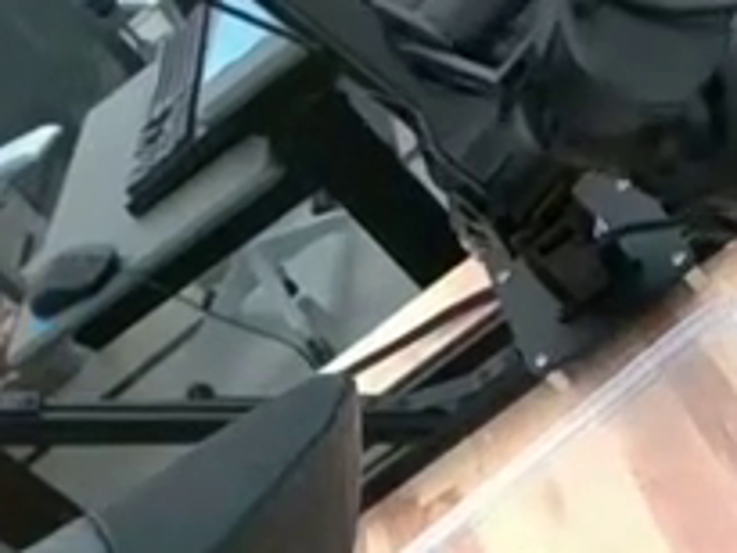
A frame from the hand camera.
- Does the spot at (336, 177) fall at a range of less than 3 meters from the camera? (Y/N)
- Y.
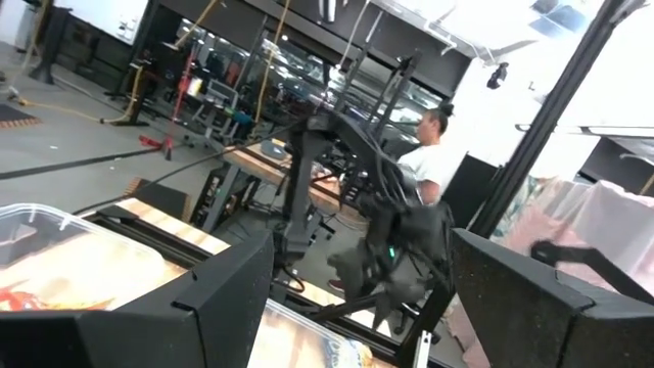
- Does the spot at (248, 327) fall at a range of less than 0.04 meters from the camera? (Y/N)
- N.
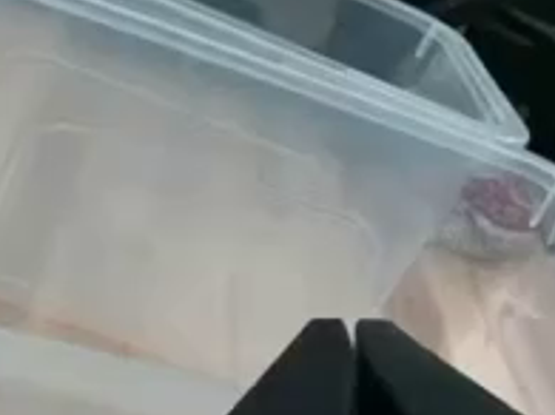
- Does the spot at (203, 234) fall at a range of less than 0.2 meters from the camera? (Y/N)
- N.
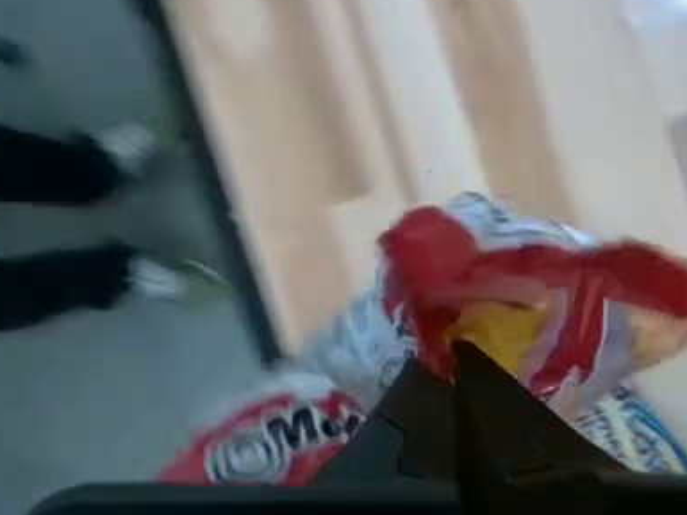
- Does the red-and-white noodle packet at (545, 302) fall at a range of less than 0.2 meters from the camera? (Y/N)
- Y.
